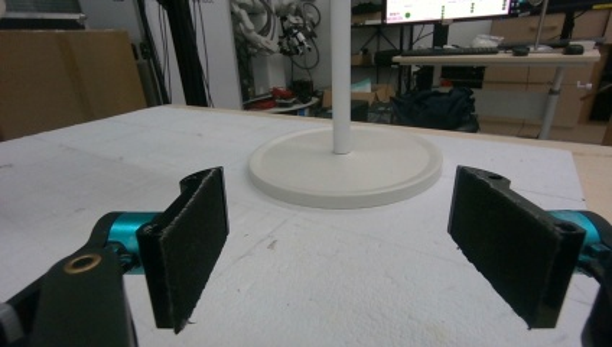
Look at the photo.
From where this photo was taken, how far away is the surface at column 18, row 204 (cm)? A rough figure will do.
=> 31 centimetres
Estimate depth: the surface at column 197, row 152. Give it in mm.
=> 420 millimetres
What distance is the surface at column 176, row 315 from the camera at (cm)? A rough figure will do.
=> 7 centimetres
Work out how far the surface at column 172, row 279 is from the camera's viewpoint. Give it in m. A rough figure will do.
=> 0.07 metres
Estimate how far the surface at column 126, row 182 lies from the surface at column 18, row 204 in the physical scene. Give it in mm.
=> 98 millimetres
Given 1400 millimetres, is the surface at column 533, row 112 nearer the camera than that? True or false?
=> false
